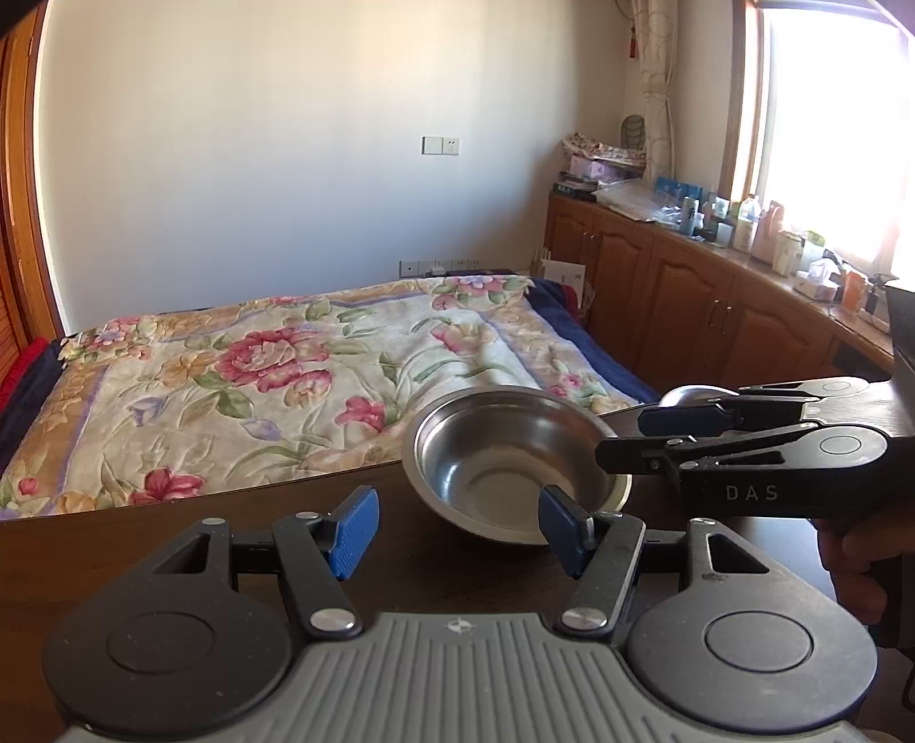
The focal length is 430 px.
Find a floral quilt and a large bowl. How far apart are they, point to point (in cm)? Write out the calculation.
Floral quilt: pixel (160, 408), depth ≈ 69.0 cm
Large bowl: pixel (481, 450), depth ≈ 26.4 cm
Offset in the image plane ≈ 60.6 cm
Depth offset = 69.0 − 26.4 = 42.6 cm
Distance = √(offset in the image plane² + depth offset²) = √(60.6² + 42.6²) = 74.1 cm
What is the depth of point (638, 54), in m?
1.459
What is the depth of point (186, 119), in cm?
118.9
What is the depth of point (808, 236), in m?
1.007
